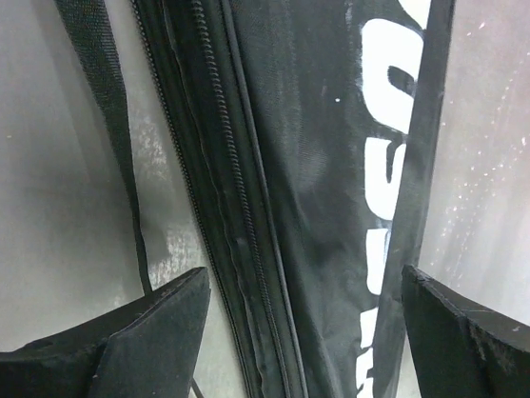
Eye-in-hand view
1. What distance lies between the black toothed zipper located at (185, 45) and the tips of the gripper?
About 0.097 meters
